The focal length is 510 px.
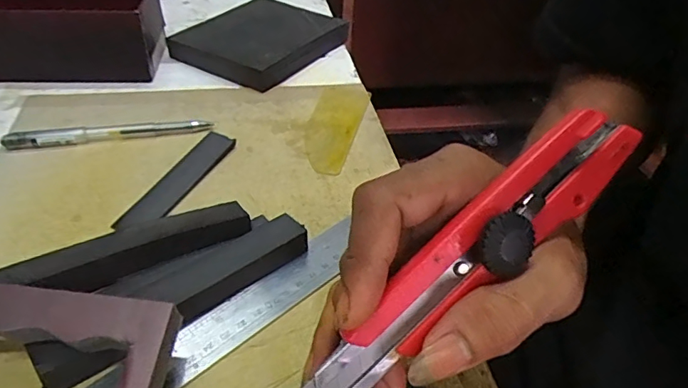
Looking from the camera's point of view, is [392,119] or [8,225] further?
[392,119]

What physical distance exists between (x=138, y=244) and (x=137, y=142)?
0.441ft

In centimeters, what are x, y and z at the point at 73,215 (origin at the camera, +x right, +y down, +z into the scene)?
(-17.1, 1.3, 32.1)

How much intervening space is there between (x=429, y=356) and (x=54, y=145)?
32.9 centimetres

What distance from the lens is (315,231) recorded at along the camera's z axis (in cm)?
31.8

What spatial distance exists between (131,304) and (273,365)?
7.3 centimetres

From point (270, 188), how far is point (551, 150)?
0.677 ft

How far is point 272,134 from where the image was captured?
0.40 m

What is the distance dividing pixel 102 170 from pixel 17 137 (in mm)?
71

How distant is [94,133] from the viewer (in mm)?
378

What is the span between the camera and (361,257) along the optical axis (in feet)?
0.54

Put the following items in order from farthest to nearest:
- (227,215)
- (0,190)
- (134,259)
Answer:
(0,190), (227,215), (134,259)

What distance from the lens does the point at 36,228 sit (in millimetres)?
311

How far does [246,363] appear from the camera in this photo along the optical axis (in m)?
0.25

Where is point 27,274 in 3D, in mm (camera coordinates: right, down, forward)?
(-159, 41, 255)

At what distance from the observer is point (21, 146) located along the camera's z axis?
0.37 metres

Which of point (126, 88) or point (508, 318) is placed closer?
point (508, 318)

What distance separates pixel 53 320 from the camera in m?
0.21

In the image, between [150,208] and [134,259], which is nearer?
[134,259]

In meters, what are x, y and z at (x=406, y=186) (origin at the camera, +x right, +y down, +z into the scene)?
(0.021, -0.003, 0.174)

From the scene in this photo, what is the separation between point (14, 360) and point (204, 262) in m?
0.10

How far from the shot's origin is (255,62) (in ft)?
1.48

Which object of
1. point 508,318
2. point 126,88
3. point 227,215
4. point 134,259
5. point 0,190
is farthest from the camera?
point 126,88
